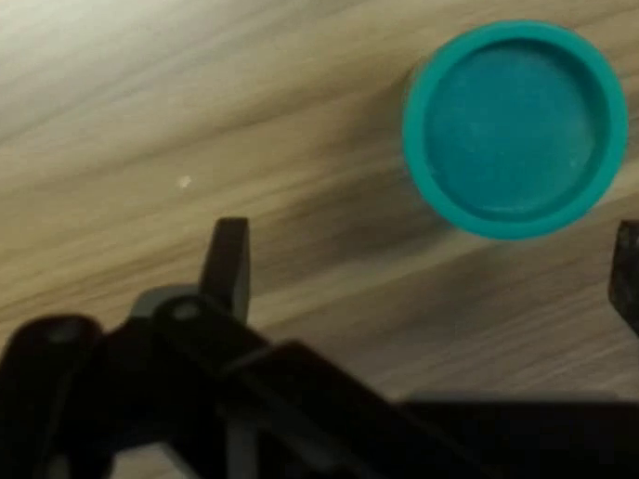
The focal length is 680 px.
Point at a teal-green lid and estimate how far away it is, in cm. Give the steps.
Pixel: (514, 129)
Opposite edges: (408, 165), (622, 93)
Span in the image = √((622 - 408)² + (165 - 93)²) = 226 px
True span ≈ 5.1 cm
Distance = focal length · true span / span in the image = 680 · 5.1 / 226 = 15.3 cm
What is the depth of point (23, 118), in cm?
21.1
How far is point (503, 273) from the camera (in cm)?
21.9
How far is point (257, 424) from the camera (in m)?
0.090
